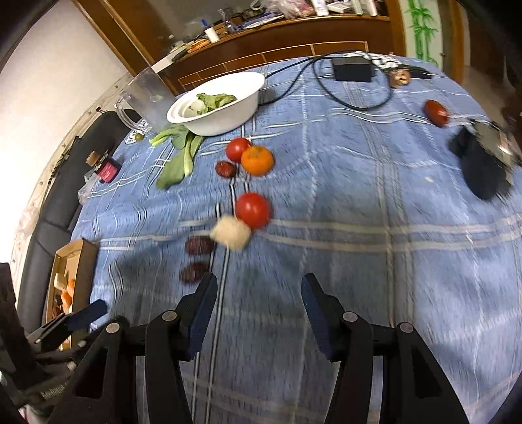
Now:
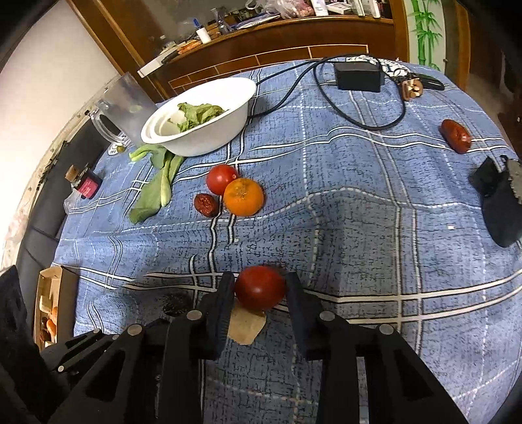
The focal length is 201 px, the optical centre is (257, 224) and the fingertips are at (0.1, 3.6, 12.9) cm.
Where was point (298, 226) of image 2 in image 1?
[300, 177]
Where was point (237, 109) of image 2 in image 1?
[250, 95]
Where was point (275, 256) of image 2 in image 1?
[283, 198]
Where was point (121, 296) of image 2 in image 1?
[147, 251]
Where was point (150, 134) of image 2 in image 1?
[175, 116]
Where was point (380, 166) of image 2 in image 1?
[367, 135]
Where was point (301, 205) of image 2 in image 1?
[302, 162]
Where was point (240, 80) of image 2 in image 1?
[251, 73]
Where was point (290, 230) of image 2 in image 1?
[294, 179]
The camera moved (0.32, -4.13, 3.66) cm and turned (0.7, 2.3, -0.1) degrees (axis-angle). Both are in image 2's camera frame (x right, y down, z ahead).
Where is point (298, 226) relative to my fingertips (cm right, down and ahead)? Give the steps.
Same point in image 1: (300, 177)
Lens distortion: small
With the camera's turn undone = (300, 177) rotated by (-0.7, -2.3, 0.1) degrees = (292, 180)
Disparity in y = 180 - 226 = -46 px
Pixels from centre = 180 - 224 = -44 px
Depth = (focal length · move down - pixels from centre · move ahead) / disparity = (201 · (-4.13) - (-44) · 3.66) / (-46) = (-830.13 - (-161.04)) / (-46) = -669.09 / (-46) = 14.5 cm
Right of the camera = (x - centre x) · depth / focal length = (298 - 257) · 14.5 / 201 = 3.0 cm
Down from the camera = (y - centre y) · depth / focal length = (226 - 224) · 14.5 / 201 = 0.1 cm
From the fingertips = (right, down, depth) - fingertips = (3.0, 0.1, 14.5) - (0.1, 3.6, 12.9) = (2.9, -3.5, 1.6) cm
Would closing now pinch that exact spot? no
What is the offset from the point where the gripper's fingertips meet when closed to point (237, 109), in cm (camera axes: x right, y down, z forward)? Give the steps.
Same point in image 1: (250, 95)
Lens distortion: too large to triangulate
Depth ≈ 16.8 cm
Right of the camera ≈ -2.0 cm
Down from the camera ≈ -11.1 cm
From the fingertips = (right, down, depth) - fingertips = (-2.0, -11.1, 16.8) - (0.1, 3.6, 12.9) = (-2.1, -14.7, 3.9) cm
Would closing now pinch that exact spot? no
